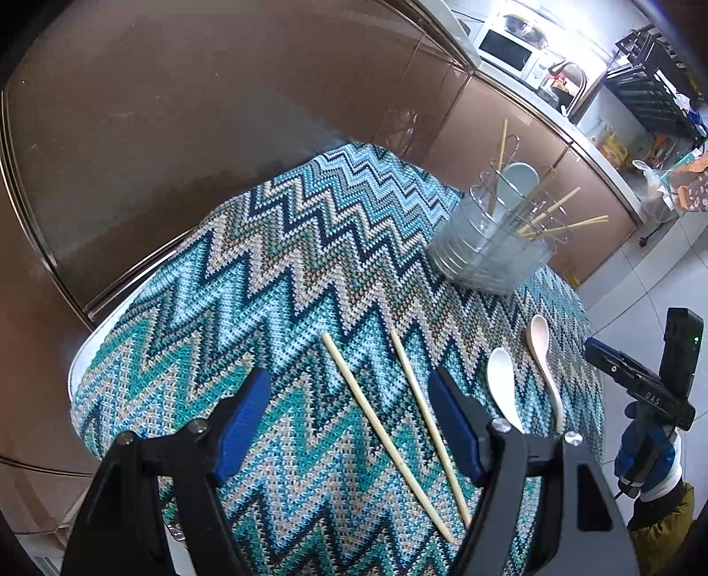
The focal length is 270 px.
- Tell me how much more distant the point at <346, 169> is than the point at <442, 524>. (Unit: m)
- approximately 0.236 metres
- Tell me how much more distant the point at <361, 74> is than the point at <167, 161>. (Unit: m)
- approximately 0.120 metres
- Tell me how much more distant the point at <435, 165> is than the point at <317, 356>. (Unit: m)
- approximately 0.828 metres
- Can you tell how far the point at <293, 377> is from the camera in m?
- approximately 0.184 metres
